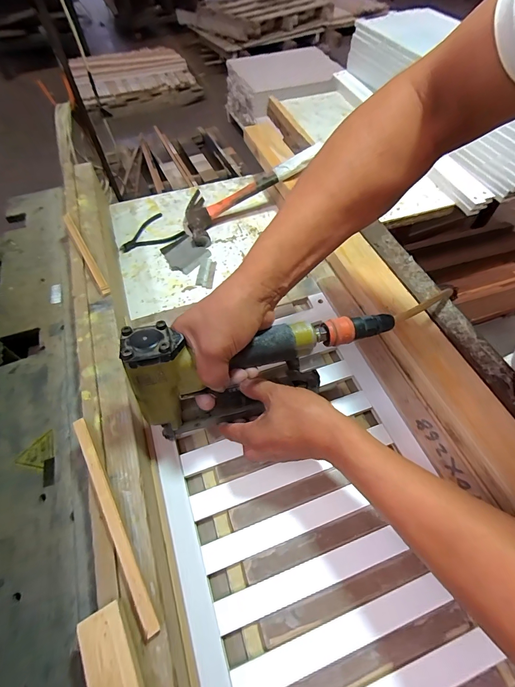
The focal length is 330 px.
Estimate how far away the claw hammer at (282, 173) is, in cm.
62.6
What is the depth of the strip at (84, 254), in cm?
47.9
